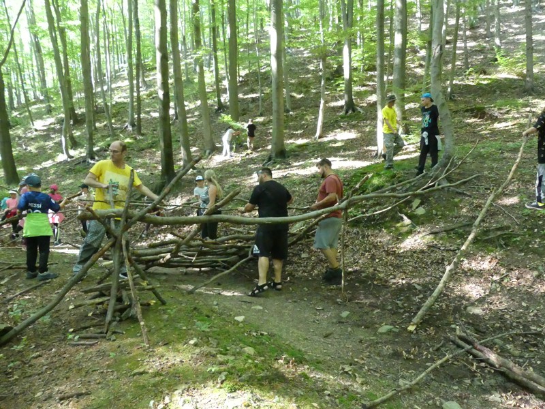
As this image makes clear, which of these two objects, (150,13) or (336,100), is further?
(150,13)

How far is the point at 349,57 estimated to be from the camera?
17.3 metres

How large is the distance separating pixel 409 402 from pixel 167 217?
3016 mm

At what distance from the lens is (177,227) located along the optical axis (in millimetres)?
10922

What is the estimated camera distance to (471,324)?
4.91 metres

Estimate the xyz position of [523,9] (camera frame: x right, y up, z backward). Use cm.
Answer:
(2597, 2019, -3641)

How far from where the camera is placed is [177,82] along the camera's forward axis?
13.4 meters

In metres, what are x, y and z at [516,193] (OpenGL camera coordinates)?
(5.10, 0.24, -7.37)

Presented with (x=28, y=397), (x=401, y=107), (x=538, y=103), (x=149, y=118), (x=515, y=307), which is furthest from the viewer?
(x=149, y=118)

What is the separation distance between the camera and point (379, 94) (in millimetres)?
11609

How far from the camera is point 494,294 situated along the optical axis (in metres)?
5.37

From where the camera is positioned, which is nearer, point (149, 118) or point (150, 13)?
point (149, 118)

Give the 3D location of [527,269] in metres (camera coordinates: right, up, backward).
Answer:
(4.06, -1.03, -5.59)

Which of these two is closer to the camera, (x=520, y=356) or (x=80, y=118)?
(x=520, y=356)

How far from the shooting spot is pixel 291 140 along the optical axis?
1783 centimetres

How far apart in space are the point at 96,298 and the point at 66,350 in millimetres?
974

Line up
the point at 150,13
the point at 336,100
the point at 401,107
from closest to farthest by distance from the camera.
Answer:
the point at 401,107
the point at 336,100
the point at 150,13

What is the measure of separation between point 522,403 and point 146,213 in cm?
432

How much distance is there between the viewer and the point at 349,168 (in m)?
11.4

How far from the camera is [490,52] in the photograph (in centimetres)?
2548

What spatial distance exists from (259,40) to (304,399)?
124 ft

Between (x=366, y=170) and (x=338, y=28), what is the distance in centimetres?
976

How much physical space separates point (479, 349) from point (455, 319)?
766 mm
